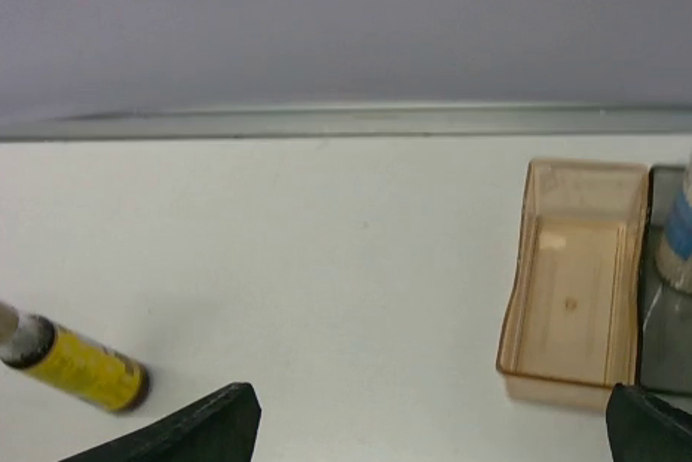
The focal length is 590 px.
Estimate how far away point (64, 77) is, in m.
0.559
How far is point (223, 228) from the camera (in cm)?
50.4
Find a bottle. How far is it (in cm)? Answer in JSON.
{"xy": [33, 345], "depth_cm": 35.2}
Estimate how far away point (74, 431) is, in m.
0.446
